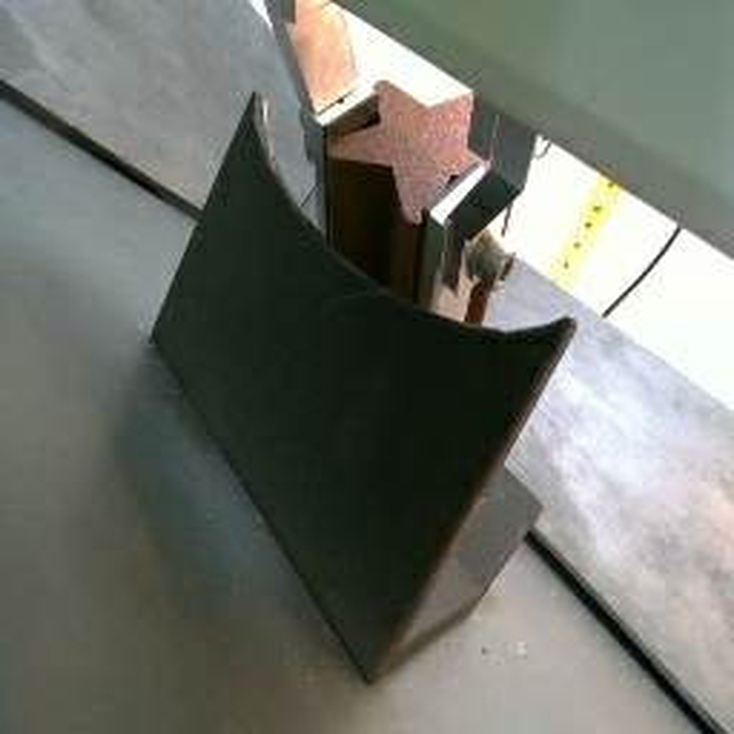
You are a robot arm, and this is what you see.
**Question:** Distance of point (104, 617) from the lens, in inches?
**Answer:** About 2.9 inches.

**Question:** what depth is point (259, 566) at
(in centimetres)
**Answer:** About 10.8 centimetres.

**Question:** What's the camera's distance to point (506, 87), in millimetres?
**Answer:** About 71 millimetres.

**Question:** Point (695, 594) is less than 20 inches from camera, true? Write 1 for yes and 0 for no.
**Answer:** 1

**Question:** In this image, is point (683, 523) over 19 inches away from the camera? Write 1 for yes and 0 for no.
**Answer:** 0

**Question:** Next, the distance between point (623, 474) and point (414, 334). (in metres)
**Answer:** About 0.283 metres.

